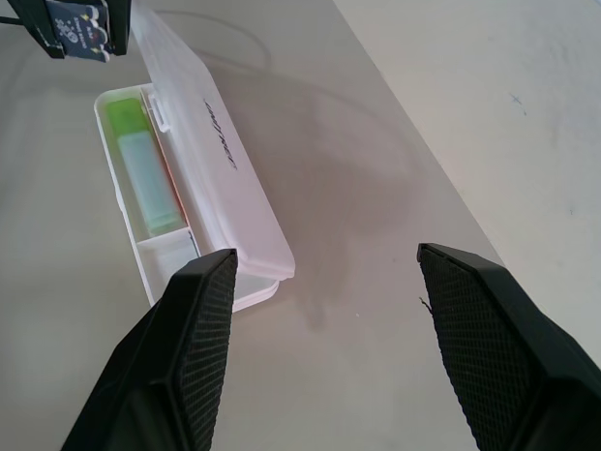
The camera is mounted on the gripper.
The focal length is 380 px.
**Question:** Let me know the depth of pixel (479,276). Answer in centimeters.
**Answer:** roughly 7.6cm

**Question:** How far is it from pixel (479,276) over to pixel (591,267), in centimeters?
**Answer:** roughly 35.0cm

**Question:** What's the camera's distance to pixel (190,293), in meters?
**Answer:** roughly 0.073m

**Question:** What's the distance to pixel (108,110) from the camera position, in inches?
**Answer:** roughly 11.9in

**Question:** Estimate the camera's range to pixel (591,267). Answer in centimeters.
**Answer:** roughly 34.2cm

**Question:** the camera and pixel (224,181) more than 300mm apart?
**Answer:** nope

